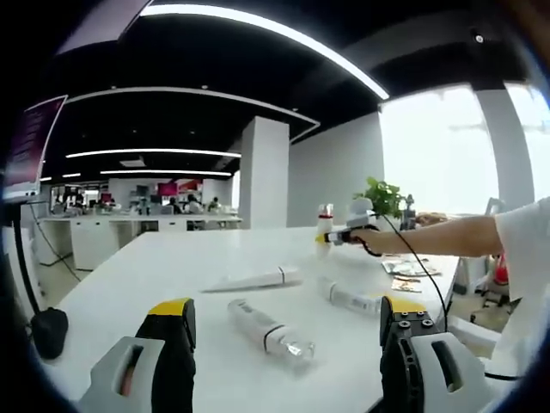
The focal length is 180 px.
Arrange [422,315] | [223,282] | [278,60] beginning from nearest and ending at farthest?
[422,315] < [223,282] < [278,60]

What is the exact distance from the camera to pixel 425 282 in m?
0.284

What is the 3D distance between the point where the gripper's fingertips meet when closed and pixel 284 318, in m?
0.135

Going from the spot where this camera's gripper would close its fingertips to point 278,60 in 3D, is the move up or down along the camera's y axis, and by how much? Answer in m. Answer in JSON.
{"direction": "up", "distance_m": 2.039}

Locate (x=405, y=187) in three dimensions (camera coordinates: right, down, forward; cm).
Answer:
(162.4, -39.1, 201.7)

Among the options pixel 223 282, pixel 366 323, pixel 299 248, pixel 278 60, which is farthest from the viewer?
pixel 278 60

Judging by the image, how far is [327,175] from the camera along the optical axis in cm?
311.1

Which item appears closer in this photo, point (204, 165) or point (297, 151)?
point (297, 151)

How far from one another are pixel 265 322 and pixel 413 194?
248.7 centimetres

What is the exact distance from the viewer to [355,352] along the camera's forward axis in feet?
0.478

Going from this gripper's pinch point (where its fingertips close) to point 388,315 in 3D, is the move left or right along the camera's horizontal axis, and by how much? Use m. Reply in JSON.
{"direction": "right", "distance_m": 0.059}

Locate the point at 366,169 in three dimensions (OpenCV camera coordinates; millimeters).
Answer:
(1249, -714, 2479)

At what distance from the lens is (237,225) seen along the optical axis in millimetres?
3339

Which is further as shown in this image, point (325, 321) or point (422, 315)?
point (325, 321)

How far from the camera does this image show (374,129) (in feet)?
7.493

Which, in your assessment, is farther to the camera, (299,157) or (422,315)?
(299,157)

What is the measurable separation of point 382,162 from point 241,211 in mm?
2554

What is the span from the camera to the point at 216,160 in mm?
4831

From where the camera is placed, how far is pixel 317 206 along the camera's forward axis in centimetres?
334.2

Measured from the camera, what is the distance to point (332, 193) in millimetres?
3052

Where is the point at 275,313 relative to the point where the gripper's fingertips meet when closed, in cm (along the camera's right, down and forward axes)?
(-0.9, 9.0, 11.2)

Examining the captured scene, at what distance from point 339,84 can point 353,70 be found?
540mm

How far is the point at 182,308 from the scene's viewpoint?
0.266 feet

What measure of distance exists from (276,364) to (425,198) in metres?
2.479

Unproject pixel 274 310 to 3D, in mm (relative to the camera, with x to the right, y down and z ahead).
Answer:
(-14, 140, 246)

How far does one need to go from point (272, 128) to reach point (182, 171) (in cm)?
324.8

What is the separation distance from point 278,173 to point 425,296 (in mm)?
3236
